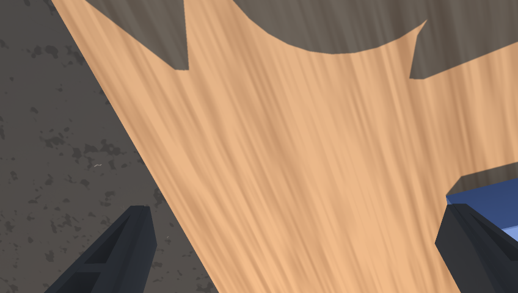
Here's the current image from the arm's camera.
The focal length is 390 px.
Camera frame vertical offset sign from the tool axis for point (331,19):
Up
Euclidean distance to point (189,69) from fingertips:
4 inches
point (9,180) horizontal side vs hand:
Left
